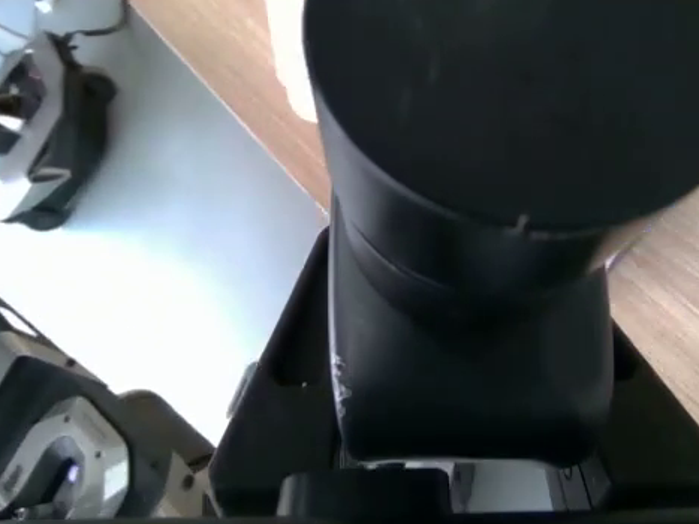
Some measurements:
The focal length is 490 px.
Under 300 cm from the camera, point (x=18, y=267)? yes
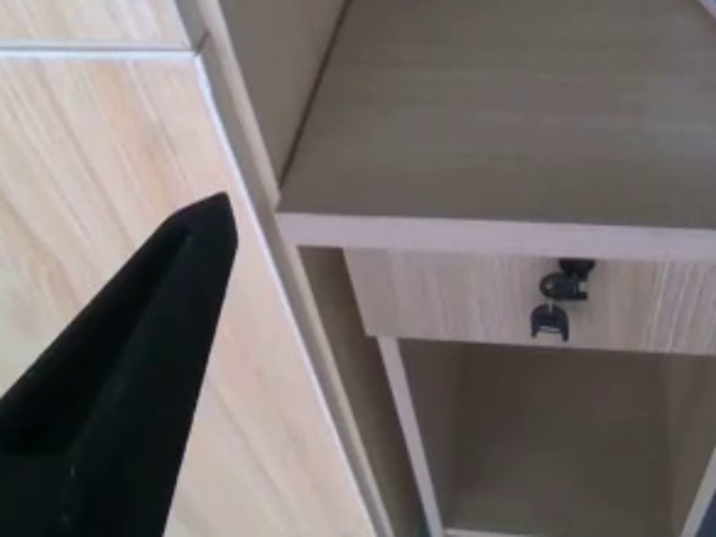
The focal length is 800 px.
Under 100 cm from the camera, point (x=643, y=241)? yes
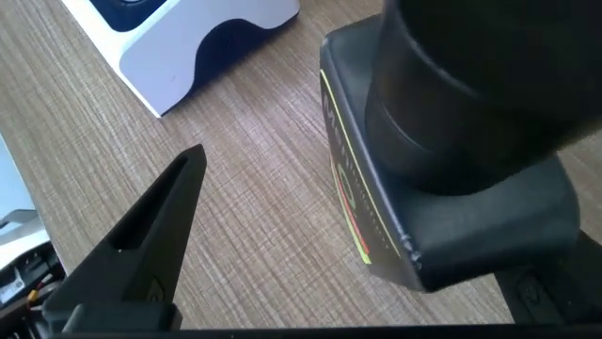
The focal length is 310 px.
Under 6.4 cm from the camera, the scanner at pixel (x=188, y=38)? no
